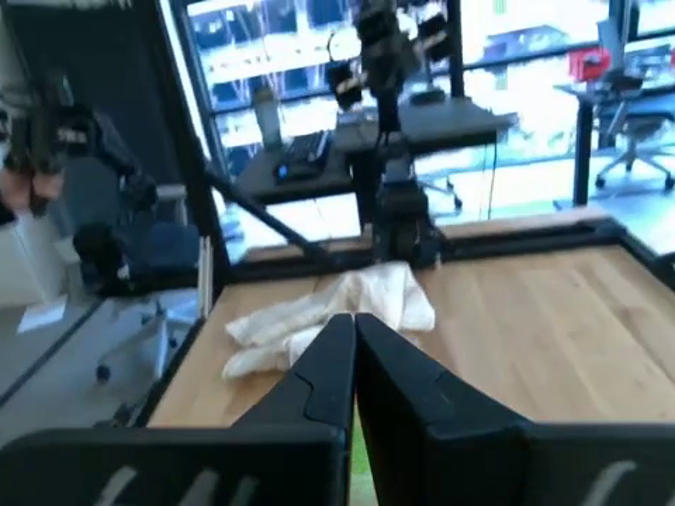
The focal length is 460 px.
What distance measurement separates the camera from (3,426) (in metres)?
1.913

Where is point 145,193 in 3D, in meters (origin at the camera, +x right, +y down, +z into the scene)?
(-0.433, -0.135, 1.005)

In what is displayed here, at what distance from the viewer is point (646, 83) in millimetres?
2164

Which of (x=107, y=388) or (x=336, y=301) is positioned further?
(x=107, y=388)

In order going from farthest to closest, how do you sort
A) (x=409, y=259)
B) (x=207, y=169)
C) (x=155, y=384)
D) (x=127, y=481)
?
(x=409, y=259) > (x=207, y=169) > (x=155, y=384) > (x=127, y=481)

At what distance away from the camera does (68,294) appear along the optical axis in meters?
3.044

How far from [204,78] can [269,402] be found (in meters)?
3.765

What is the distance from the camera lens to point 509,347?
611 mm

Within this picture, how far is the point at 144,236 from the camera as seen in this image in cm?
100.0

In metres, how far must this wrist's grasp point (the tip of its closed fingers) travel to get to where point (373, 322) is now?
0.012

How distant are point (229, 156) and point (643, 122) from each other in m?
2.877

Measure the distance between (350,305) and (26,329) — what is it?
2.811 meters

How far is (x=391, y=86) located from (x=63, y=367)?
232.9 centimetres

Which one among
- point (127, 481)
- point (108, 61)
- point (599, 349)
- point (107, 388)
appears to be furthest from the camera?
point (108, 61)

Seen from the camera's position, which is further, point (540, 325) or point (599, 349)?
point (540, 325)

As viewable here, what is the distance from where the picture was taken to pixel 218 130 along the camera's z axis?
346.7 cm

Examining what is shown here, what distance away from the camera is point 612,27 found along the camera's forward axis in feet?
11.022

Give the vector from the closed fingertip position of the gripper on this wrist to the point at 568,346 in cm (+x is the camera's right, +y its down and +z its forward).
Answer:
(29.1, 10.1, 48.8)

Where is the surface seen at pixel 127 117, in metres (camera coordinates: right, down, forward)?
(-1.436, -0.926, 3.035)

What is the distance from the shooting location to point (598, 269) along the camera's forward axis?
0.752 m

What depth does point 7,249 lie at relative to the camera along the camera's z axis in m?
2.791

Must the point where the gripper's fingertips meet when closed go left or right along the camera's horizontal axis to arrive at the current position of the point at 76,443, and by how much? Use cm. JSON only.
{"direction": "left", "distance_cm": 2.5}

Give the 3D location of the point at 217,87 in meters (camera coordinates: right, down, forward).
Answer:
(-0.924, -1.266, 3.454)

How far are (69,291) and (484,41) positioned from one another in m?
3.525

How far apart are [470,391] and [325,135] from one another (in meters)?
1.552

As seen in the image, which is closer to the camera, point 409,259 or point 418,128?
point 409,259

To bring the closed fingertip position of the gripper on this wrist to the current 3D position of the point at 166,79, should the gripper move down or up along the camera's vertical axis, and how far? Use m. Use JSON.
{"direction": "up", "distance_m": 0.292}
